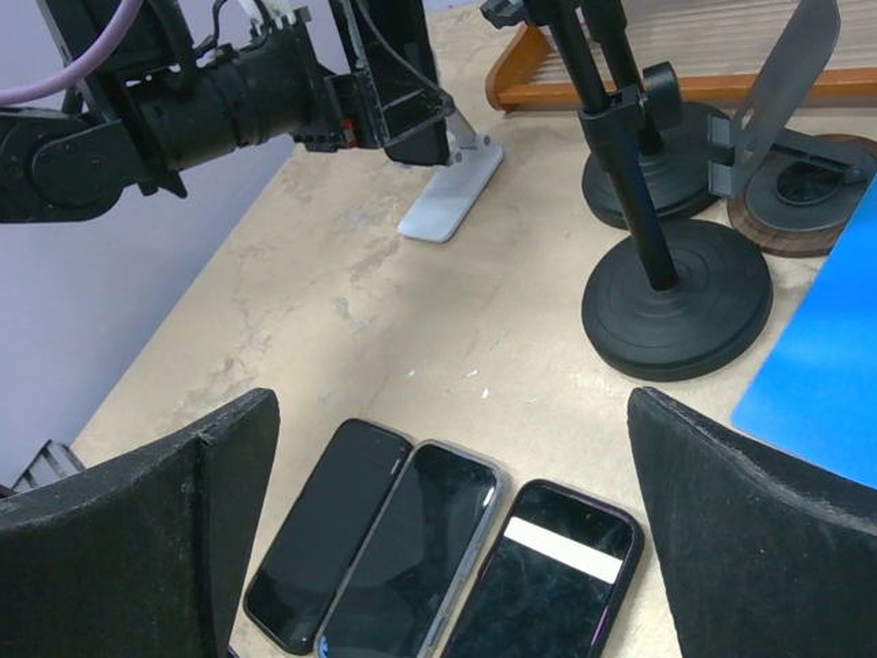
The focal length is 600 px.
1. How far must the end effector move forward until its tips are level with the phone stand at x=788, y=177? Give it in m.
0.221 metres.
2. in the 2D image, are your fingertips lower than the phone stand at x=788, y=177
Yes.
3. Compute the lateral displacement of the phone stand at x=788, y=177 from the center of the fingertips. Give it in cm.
20.3 centimetres right.
